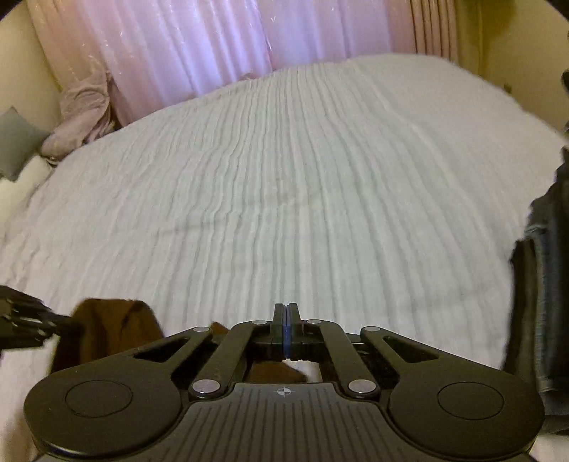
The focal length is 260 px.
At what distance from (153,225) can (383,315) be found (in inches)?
12.99

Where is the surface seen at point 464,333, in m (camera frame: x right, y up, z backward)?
(0.152, -0.074, -0.182)

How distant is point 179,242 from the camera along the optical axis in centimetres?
32.2

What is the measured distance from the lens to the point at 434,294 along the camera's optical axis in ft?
0.695

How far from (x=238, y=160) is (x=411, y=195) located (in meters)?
0.270

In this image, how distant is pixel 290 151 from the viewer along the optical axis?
0.391 metres

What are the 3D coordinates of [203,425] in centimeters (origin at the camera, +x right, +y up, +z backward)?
(-1.8, -3.8, -4.5)

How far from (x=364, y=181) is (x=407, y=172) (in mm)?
62

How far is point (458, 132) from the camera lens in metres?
0.347

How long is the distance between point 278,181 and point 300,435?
333mm

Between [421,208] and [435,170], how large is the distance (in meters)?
0.079

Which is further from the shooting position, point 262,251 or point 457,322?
point 262,251

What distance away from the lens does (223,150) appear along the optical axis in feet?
1.442

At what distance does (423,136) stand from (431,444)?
0.428 m

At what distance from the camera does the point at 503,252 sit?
0.213m

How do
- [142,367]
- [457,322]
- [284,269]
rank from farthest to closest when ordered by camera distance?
1. [284,269]
2. [457,322]
3. [142,367]

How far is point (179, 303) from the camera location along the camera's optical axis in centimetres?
26.5

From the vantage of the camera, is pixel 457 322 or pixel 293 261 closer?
pixel 457 322

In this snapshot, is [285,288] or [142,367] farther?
[285,288]

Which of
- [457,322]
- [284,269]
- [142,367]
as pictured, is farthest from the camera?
[284,269]

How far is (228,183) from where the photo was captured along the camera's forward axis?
0.374m

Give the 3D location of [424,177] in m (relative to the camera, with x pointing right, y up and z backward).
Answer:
(0.176, 0.091, -0.302)

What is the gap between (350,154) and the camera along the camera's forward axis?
359mm
